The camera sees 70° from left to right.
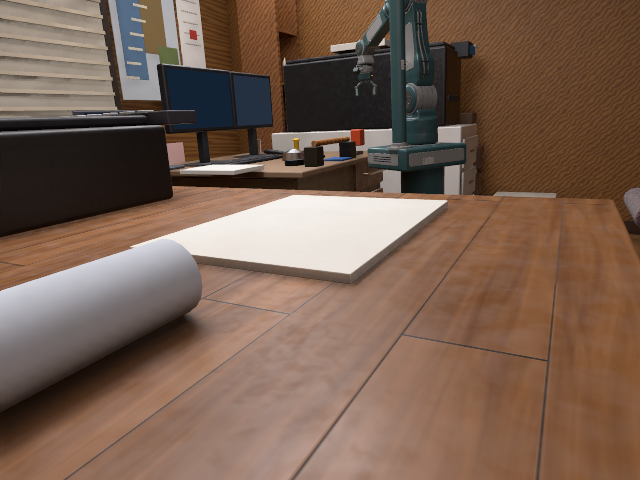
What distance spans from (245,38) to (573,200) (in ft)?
12.429

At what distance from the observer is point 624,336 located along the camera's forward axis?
42.4 cm

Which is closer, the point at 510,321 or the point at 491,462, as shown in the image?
the point at 491,462

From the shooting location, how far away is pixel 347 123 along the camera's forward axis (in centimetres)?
362.2

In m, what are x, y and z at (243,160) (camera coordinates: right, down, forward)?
(-0.407, -0.423, 2.412)

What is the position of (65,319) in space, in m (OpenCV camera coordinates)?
(-0.207, 0.065, 0.368)

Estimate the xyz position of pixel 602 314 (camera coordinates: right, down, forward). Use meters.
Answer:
(0.293, 0.077, 0.471)

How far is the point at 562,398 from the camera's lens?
33.8cm

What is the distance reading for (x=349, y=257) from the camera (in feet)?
2.161

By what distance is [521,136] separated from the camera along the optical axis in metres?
3.669

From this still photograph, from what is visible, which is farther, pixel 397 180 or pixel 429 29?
pixel 429 29

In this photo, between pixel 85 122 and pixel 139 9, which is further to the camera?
pixel 139 9

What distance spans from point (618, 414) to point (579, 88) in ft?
12.336

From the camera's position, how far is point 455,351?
1.355 feet

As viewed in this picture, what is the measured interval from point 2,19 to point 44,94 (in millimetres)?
470

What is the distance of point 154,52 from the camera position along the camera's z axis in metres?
3.773

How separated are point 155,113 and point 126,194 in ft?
0.911

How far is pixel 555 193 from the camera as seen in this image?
358.0cm

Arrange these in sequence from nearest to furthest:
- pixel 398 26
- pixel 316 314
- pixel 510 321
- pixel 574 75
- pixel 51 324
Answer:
pixel 51 324 → pixel 510 321 → pixel 316 314 → pixel 398 26 → pixel 574 75

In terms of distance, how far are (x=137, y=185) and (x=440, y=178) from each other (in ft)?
3.573

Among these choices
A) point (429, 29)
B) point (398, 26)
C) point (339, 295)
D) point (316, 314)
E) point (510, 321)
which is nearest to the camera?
point (510, 321)

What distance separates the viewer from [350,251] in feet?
2.258

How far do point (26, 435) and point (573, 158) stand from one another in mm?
3960
